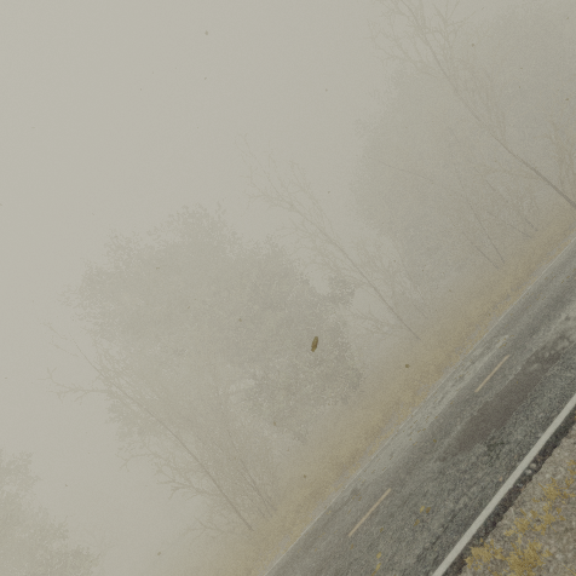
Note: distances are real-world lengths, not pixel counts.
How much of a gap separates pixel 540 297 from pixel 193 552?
84.4 ft

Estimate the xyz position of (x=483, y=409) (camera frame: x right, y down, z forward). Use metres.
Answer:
(4.78, 2.98, 8.87)

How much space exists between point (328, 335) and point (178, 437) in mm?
10973

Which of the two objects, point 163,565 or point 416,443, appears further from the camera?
point 163,565

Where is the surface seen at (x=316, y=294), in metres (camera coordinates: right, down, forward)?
(2.27, 0.60, 29.17)

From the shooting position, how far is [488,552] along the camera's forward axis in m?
5.27

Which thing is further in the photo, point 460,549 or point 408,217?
point 408,217

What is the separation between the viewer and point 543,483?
564 centimetres

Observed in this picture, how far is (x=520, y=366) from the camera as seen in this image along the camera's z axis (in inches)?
363

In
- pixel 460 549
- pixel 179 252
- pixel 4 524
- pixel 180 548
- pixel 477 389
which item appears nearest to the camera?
pixel 460 549

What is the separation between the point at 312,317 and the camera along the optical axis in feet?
82.3

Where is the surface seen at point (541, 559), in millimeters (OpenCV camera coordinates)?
(3337, 3578, 4596)

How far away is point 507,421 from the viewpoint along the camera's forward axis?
7.62 m

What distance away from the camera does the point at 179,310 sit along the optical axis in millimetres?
22061

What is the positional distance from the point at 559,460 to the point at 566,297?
6544mm

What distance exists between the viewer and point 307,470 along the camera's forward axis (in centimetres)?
1858

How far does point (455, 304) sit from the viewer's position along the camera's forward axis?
24833 mm

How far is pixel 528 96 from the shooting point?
3303 cm

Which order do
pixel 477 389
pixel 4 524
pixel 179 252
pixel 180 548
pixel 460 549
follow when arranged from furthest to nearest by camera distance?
pixel 180 548 → pixel 179 252 → pixel 4 524 → pixel 477 389 → pixel 460 549

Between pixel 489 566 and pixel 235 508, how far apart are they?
13600mm

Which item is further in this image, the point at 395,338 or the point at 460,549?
the point at 395,338

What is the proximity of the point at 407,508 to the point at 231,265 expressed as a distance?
20.5m
